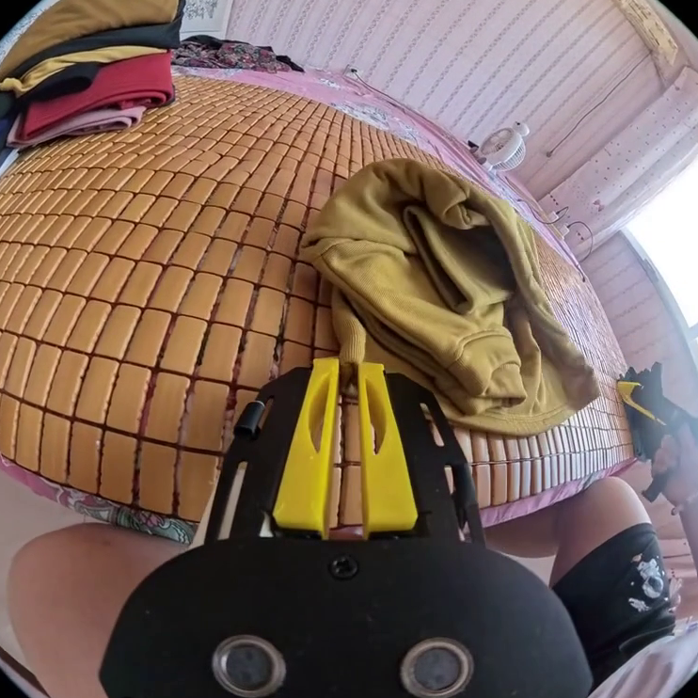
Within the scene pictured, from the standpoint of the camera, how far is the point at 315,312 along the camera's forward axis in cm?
22.0

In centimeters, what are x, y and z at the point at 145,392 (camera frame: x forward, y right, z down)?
(13.4, -12.7, 2.6)

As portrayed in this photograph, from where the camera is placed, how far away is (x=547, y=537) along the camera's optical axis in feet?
1.175

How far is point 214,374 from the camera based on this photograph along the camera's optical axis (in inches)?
6.20

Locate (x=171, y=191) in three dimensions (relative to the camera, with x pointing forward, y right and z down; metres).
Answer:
(0.209, -0.183, -0.164)

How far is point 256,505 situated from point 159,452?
4.33 inches

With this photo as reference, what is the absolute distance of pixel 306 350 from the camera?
0.651 ft

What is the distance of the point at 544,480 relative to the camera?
0.249 meters

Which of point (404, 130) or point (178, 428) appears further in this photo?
point (404, 130)

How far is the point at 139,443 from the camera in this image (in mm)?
122

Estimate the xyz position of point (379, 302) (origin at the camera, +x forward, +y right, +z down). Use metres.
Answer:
(0.189, 0.022, -0.034)

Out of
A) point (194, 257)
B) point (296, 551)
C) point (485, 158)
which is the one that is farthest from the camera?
point (485, 158)

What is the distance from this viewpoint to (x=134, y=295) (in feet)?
0.513

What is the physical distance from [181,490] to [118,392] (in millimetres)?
72

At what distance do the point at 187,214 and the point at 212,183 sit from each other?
2.30 inches

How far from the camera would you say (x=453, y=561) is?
4.4cm

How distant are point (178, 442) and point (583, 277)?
5.372 feet

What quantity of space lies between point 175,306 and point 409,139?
0.904m

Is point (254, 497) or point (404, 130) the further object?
point (404, 130)

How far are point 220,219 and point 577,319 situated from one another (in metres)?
0.885

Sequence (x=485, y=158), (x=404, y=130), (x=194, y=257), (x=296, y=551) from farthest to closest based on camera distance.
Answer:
(x=485, y=158) → (x=404, y=130) → (x=194, y=257) → (x=296, y=551)

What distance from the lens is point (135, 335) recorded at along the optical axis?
146mm

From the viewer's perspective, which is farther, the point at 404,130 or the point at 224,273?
the point at 404,130
